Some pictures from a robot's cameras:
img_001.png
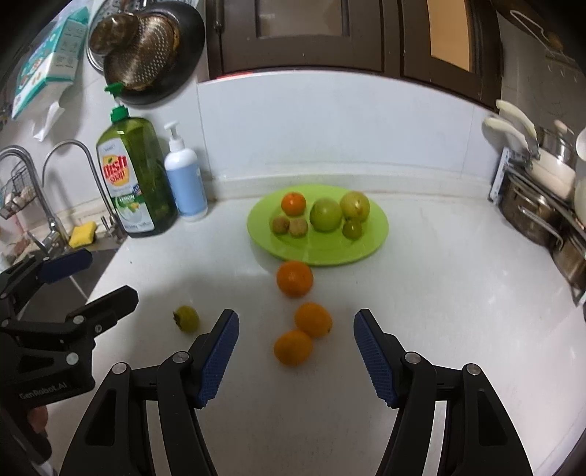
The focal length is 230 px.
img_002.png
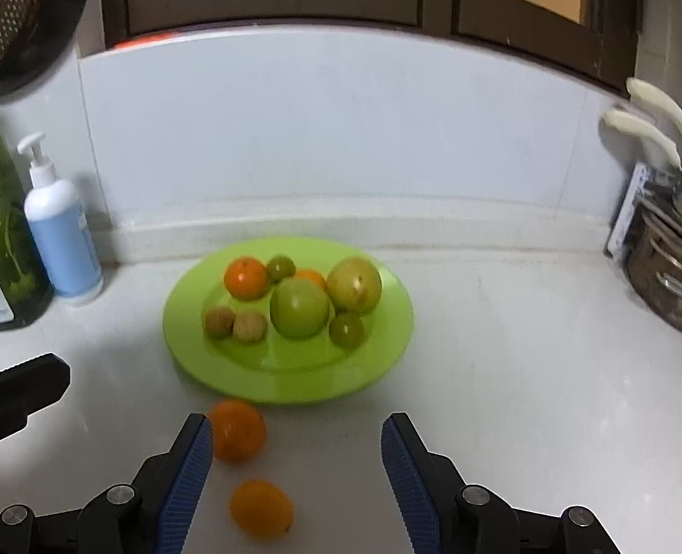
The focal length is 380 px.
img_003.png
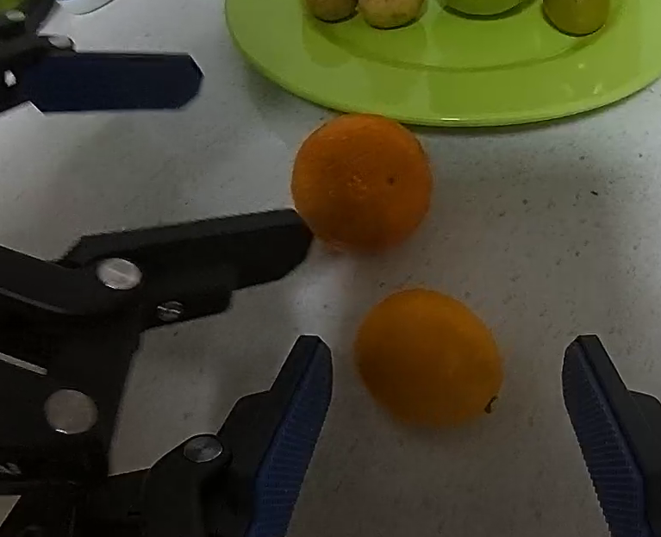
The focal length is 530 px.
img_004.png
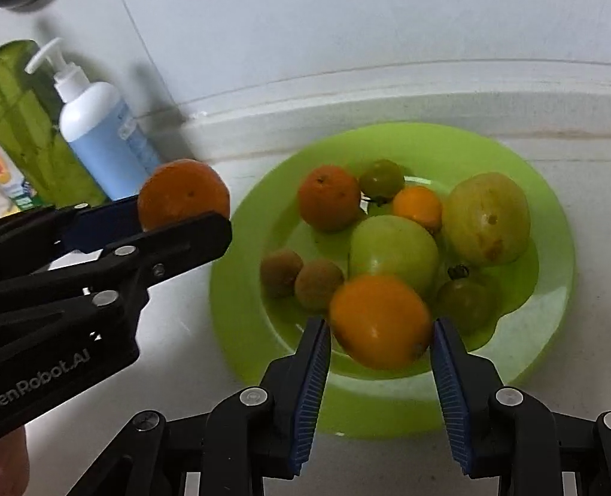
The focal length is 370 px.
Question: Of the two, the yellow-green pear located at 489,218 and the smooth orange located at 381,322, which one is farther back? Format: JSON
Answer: {"result": "yellow-green pear"}

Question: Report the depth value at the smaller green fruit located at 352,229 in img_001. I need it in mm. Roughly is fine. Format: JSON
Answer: {"result_mm": 315}

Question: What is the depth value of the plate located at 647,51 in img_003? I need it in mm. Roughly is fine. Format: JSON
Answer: {"result_mm": 164}

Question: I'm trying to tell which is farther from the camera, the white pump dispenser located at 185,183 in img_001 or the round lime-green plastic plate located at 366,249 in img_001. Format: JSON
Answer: {"result": "white pump dispenser"}

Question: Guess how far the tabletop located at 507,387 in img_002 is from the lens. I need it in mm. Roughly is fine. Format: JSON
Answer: {"result_mm": 295}

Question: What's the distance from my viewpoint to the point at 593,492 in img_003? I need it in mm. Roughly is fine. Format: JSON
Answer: {"result_mm": 120}

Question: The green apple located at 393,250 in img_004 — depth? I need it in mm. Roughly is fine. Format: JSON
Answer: {"result_mm": 169}

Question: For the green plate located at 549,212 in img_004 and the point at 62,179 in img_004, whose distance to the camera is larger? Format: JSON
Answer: {"result": "point at 62,179 in img_004"}

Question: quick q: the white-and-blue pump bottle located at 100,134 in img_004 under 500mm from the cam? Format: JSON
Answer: {"result": true}

